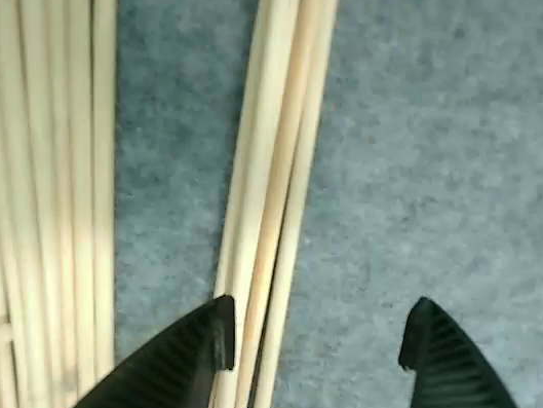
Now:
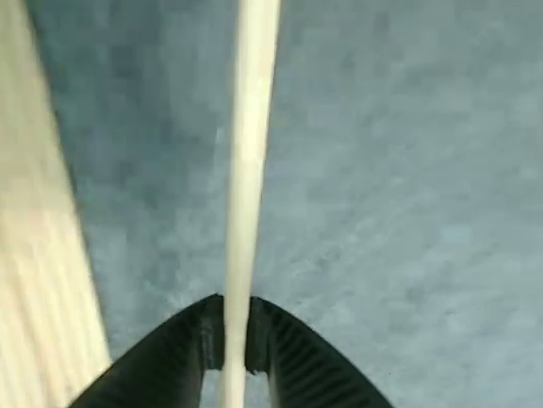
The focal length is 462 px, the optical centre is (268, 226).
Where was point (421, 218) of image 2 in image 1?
[478, 236]
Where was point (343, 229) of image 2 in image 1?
[396, 236]
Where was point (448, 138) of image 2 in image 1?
[523, 155]
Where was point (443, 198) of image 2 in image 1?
[505, 219]
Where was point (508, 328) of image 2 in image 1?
[539, 365]
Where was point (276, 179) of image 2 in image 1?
[339, 170]
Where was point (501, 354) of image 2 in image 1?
[527, 391]
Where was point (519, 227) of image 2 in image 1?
out of view
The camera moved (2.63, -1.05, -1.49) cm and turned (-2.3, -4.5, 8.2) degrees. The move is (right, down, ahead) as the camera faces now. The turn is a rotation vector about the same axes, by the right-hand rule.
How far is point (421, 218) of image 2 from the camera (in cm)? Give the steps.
Same point in image 1: (478, 236)
Lens distortion: small
Corrected for the turn = (478, 236) rotated by (2.3, 4.5, -8.2) degrees = (522, 184)
Shift in x = 522 − 421 = 101 px
Pixels from centre = 522 − 268 = 254 px
Depth = (focal length × move right − pixels from centre × move ahead) / shift = (462 × 2.63 − 254 × (-1.49)) / 101 = (1215.06 − (-378.46)) / 101 = 1593.52 / 101 = 15.8 cm
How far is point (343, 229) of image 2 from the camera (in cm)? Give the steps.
Same point in image 1: (396, 236)
Lens distortion: small
Corrected for the turn = (396, 236) rotated by (2.3, 4.5, -8.2) degrees = (435, 196)
Shift in x = 435 − 343 = 92 px
Pixels from centre = 435 − 268 = 167 px
Depth = (focal length × move right − pixels from centre × move ahead) / shift = (462 × 2.63 − 167 × (-1.49)) / 92 = (1215.06 − (-248.83)) / 92 = 1463.89 / 92 = 15.9 cm
